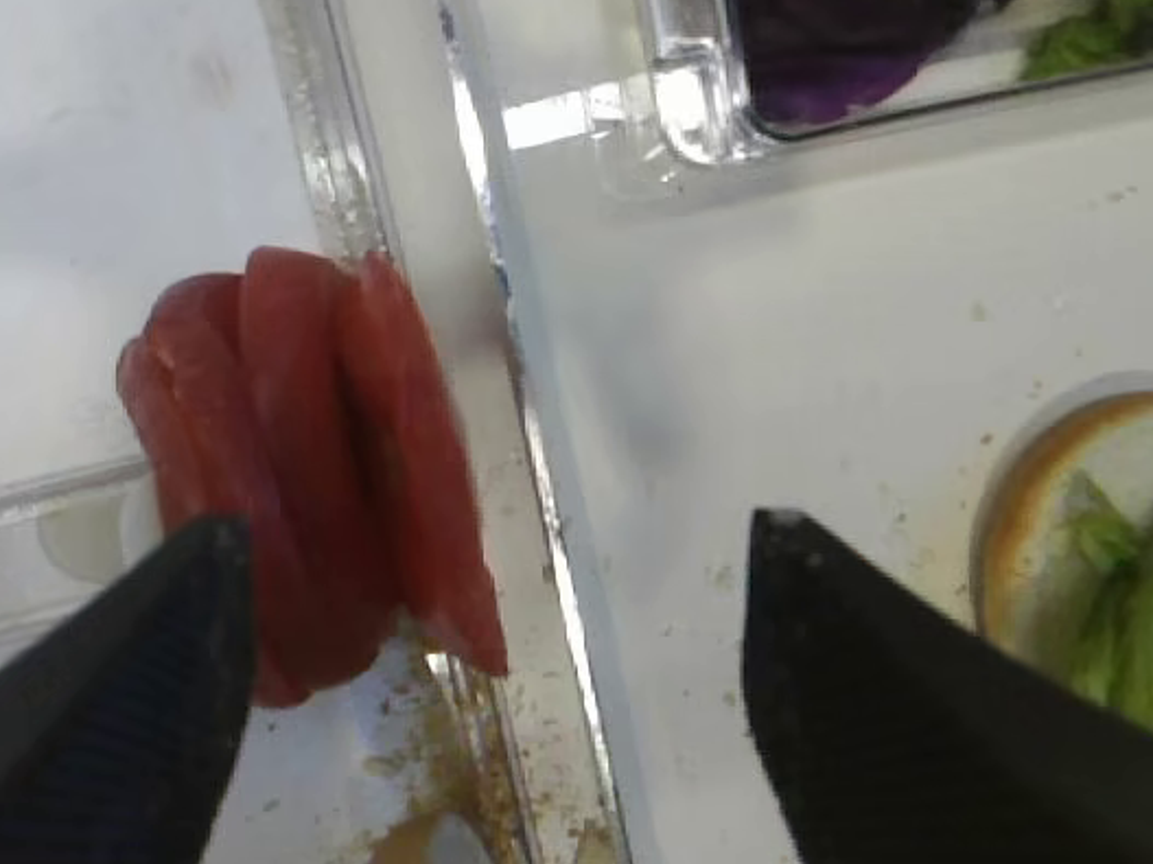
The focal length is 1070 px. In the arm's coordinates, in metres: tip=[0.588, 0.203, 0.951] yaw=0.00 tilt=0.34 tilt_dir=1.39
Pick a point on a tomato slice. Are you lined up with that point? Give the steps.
Tomato slice: pixel (287, 287)
Where the gripper would land: (474, 494)
Gap right in the picture ≈ -0.033 m
Gap up in the picture ≈ 0.036 m
Picture right, in the arm's axes = (cos(yaw), sin(yaw)) = (cos(0.00), sin(0.00)) = (1.000, 0.000)
Picture up, in the arm's axes = (-sin(yaw), cos(yaw)) = (0.000, 1.000)
Move = gap right × picture right + gap up × picture up = -0.033 × (1.000, 0.000) + 0.036 × (0.000, 1.000) = (-0.033, 0.036) m
New position = tip + move = (0.588, 0.203) + (-0.033, 0.036) = (0.555, 0.239) m
Length of the move = √((-0.033)² + 0.036²) = 0.049 m
Lined up (within 0.02 m)? 0.049 ≥ 0.02, so no
